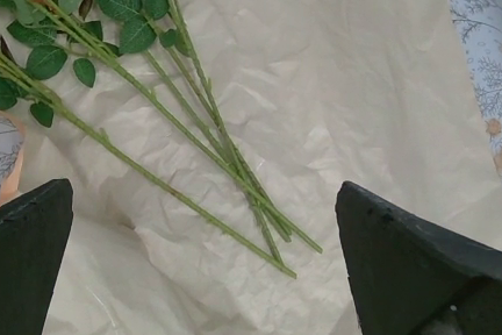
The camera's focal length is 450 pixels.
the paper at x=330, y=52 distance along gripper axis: 29.9 centimeters.
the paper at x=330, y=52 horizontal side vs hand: Right.
